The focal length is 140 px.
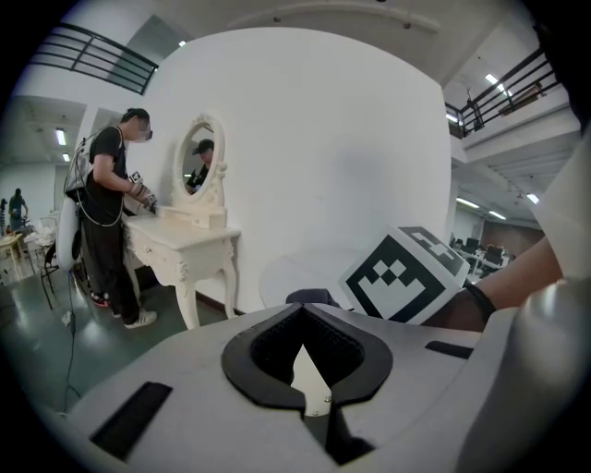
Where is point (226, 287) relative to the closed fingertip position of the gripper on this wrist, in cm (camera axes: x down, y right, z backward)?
(28.3, -46.3, -69.8)

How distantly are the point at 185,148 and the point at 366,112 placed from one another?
53.02 inches

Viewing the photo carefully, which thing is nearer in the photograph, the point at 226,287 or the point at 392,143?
the point at 392,143

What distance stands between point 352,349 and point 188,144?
1464 millimetres

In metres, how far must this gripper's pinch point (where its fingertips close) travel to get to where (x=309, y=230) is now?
0.647

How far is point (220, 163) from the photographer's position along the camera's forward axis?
0.784 metres

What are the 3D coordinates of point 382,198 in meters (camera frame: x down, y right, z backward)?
(-0.191, 0.435, -0.640)

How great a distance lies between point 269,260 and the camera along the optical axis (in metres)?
0.830

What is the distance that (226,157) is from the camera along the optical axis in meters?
0.794

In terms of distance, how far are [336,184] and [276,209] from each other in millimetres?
351

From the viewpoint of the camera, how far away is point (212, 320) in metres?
0.879

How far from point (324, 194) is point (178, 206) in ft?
3.712

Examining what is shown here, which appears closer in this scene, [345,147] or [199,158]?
[345,147]

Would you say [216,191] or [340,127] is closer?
[340,127]

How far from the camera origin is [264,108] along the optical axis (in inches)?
26.99

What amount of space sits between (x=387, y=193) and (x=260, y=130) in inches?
31.71

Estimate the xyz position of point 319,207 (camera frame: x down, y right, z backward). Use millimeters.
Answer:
(-147, 112, -720)

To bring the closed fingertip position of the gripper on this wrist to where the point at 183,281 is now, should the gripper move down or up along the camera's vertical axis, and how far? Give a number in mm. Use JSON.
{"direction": "down", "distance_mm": 141}

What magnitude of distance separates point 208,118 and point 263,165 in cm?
65.6

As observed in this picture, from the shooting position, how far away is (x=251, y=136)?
734 millimetres

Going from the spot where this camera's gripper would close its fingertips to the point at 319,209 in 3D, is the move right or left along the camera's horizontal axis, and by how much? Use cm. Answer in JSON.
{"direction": "right", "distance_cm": 10.4}

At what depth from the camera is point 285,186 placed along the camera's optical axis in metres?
0.739

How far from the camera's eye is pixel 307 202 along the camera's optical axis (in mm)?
730

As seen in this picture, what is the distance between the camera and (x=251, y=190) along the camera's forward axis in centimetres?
78.8

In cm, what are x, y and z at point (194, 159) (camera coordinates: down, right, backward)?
(-59.4, -80.6, -86.5)
